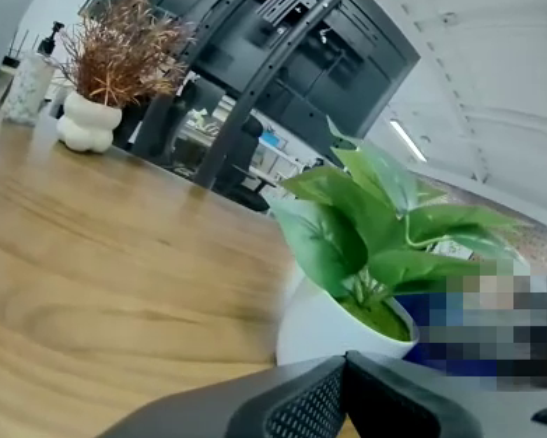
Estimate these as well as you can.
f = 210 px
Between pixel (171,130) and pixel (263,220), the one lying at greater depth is pixel (171,130).
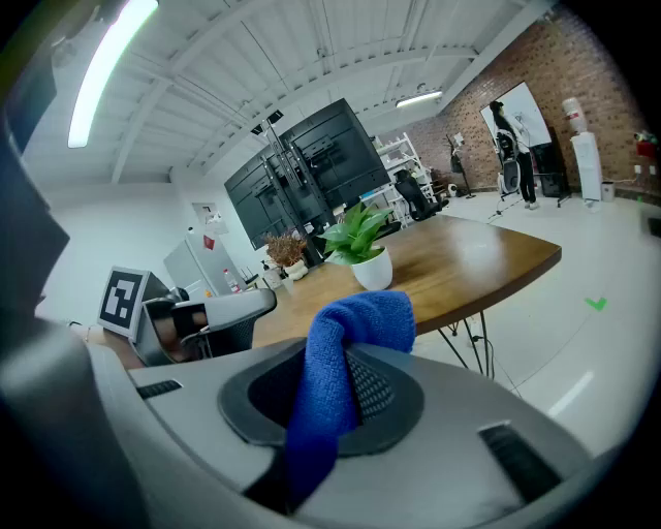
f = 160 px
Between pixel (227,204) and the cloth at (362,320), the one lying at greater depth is pixel (227,204).
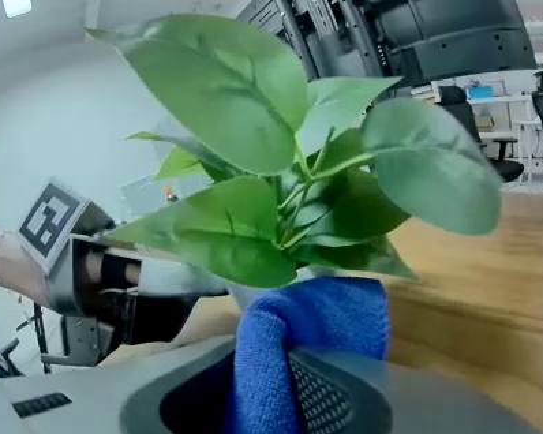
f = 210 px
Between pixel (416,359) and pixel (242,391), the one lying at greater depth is pixel (416,359).
